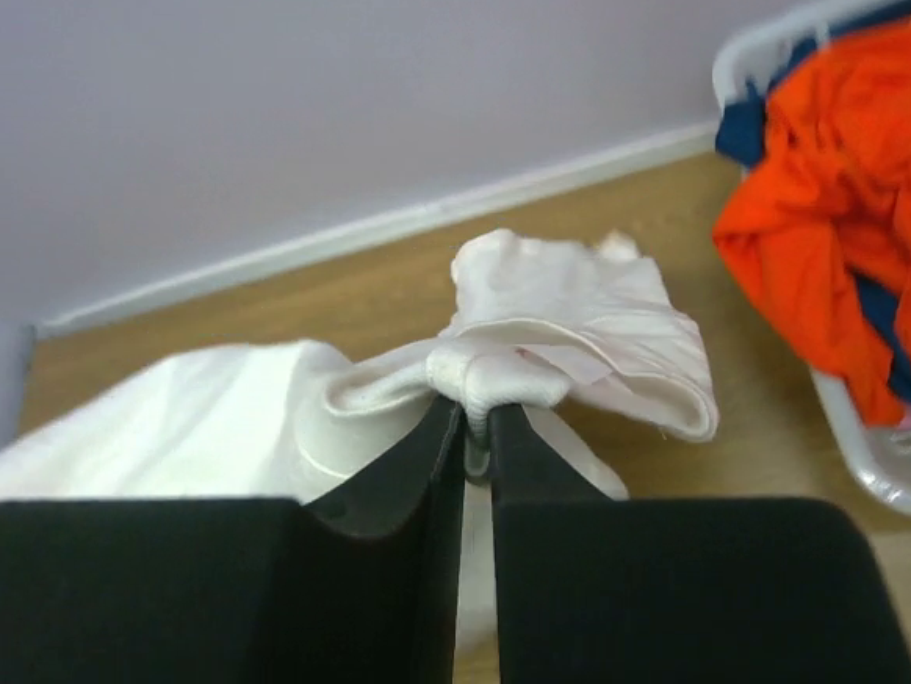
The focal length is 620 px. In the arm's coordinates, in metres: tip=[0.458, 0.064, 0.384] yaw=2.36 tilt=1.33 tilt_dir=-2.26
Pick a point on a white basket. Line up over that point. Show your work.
White basket: at (758, 57)
Where the gripper would land: (478, 392)
Offset right in the picture ≈ 0.116 m
Offset up in the picture ≈ 0.314 m
Picture right, in the arm's axes = (cos(yaw), sin(yaw)) = (cos(2.36), sin(2.36)) = (-0.710, 0.704)
Picture up, in the arm's axes = (-sin(yaw), cos(yaw)) = (-0.704, -0.710)
Move = offset right * picture right + offset up * picture up = 0.116 * (-0.710, 0.704) + 0.314 * (-0.704, -0.710) = (-0.303, -0.141) m
Target = tip + move = (0.458, 0.064) + (-0.303, -0.141) = (0.155, -0.077) m
Length of the move = sqrt((-0.303)^2 + (-0.141)^2) = 0.334 m
Lined up before moving (within 0.02 m)? 0.334 >= 0.02, so no
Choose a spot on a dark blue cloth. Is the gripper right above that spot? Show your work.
Dark blue cloth: at (880, 304)
Where the gripper would land: (478, 392)
Offset right in the picture ≈ 0.155 m
Offset up in the picture ≈ 0.124 m
Picture right, in the arm's axes = (cos(yaw), sin(yaw)) = (cos(2.36), sin(2.36)) = (-0.710, 0.704)
Picture up, in the arm's axes = (-sin(yaw), cos(yaw)) = (-0.704, -0.710)
Move = offset right * picture right + offset up * picture up = 0.155 * (-0.710, 0.704) + 0.124 * (-0.704, -0.710) = (-0.197, 0.021) m
Target = tip + move = (0.458, 0.064) + (-0.197, 0.021) = (0.261, 0.085) m
Length of the move = sqrt((-0.197)^2 + 0.021^2) = 0.198 m
Lined up (within 0.02 m)? 0.198 >= 0.02, so no
